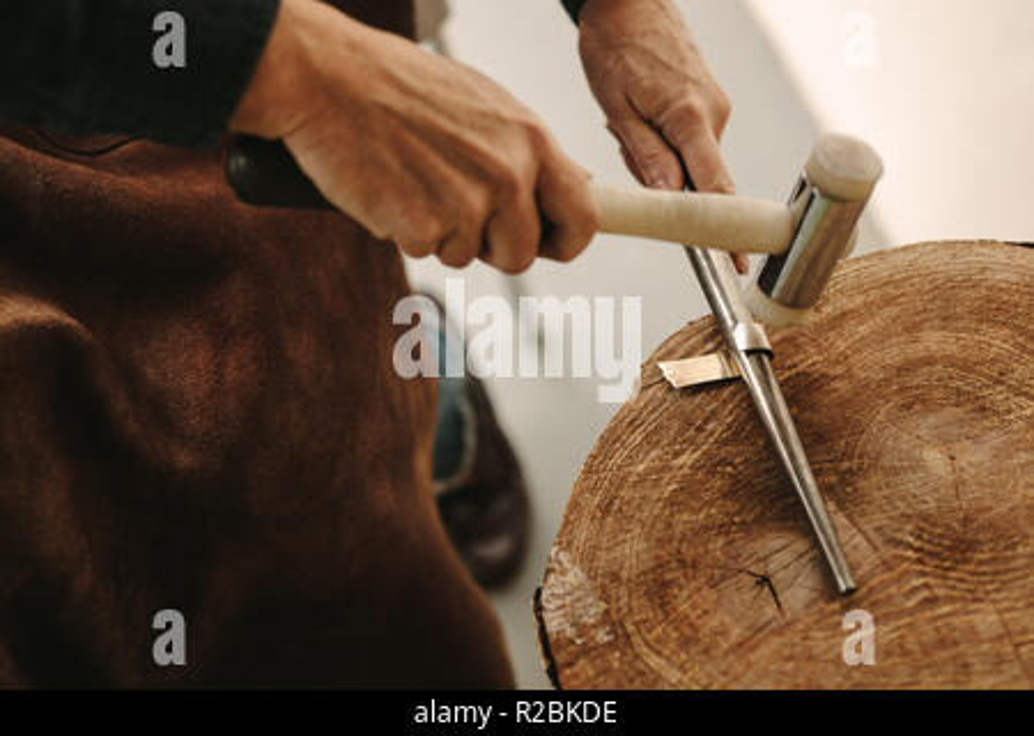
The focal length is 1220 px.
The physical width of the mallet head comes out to 3.2 cm.
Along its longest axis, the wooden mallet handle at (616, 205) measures 25.0 cm.
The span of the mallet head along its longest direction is 8.8 cm.
